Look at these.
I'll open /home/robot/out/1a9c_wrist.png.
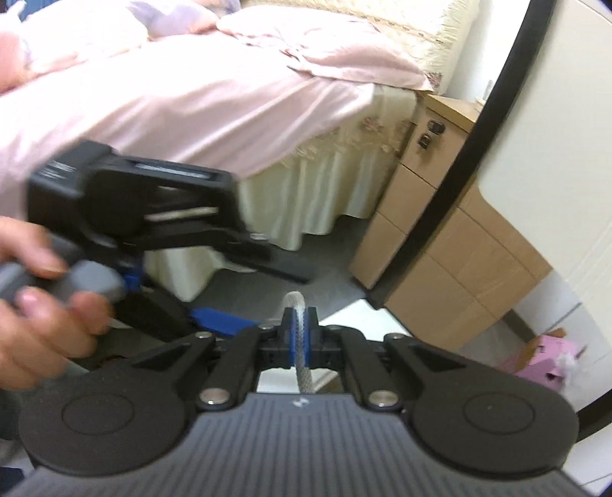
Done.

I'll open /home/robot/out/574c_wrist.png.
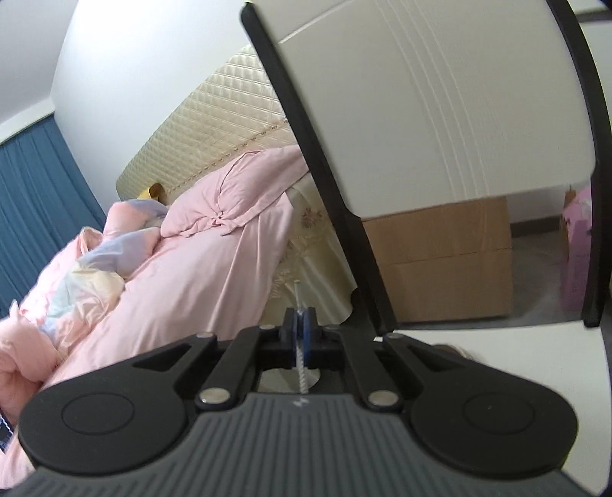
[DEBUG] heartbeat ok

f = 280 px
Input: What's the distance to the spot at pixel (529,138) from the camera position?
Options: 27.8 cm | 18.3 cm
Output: 18.3 cm
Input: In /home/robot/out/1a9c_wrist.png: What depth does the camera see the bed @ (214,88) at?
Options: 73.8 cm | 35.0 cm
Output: 35.0 cm
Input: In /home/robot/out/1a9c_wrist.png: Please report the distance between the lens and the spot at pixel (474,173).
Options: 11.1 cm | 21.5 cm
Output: 21.5 cm
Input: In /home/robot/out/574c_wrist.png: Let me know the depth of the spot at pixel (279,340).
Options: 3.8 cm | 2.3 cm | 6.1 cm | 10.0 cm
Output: 10.0 cm
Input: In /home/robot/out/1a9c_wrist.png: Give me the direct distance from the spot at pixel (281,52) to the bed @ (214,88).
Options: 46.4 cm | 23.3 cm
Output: 23.3 cm
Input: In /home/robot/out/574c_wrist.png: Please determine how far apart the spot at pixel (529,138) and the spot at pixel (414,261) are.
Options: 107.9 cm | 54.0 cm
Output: 54.0 cm
